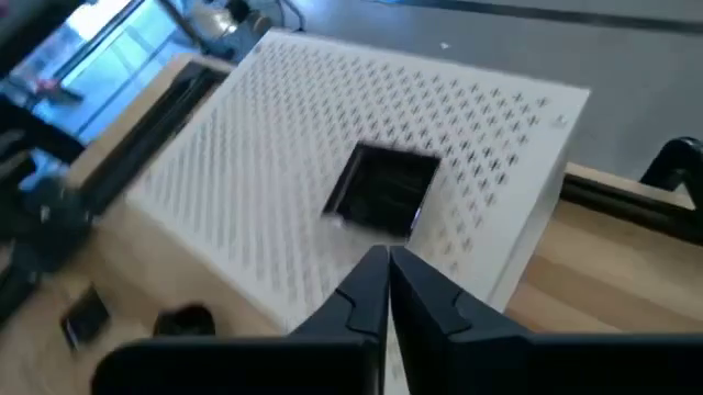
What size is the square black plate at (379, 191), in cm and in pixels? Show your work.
Physical size ≈ 5.6 cm
Edge pixels: (368, 226), (393, 149)
Apparent size = √((393 - 368)² + (226 - 149)²) = 81 px
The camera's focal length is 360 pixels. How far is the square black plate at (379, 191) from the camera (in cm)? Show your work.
Depth = focal length · physical size / apparent size = 360 · 5.6 / 81 = 24.9 cm
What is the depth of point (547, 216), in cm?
34.2
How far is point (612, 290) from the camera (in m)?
0.304
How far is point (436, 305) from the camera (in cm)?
6.9
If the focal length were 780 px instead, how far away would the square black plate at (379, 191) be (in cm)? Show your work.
Depth = focal length · physical size / apparent size = 780 · 5.6 / 81 = 53.9 cm
